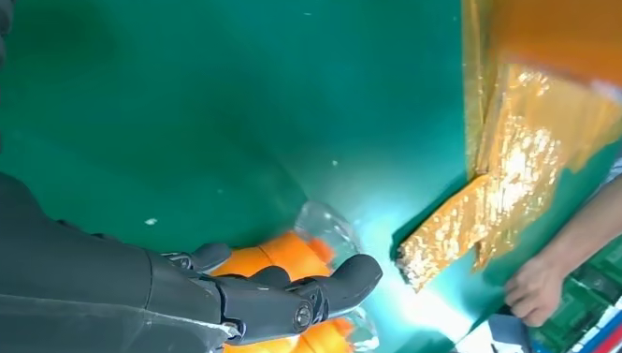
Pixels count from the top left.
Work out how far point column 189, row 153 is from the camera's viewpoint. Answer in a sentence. Seen from the camera, point column 189, row 153 lies at a depth of 8.6 in.
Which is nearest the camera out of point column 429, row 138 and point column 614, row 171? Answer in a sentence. Comparing point column 429, row 138 and point column 614, row 171, the smaller distance from the camera belongs to point column 429, row 138.
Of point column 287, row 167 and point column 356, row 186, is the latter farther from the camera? Yes.
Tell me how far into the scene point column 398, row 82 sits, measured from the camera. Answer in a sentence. Point column 398, row 82 appears at a camera distance of 11.2 in.
